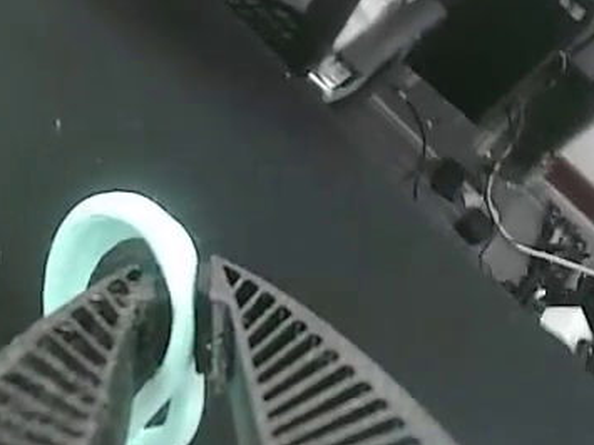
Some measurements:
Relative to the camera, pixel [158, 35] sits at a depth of 20.4 inches.
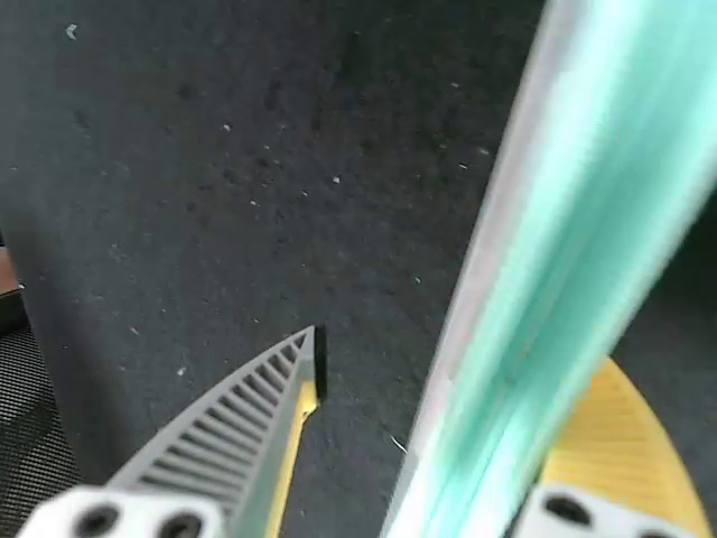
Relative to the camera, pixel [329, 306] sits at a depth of 10.2 inches.
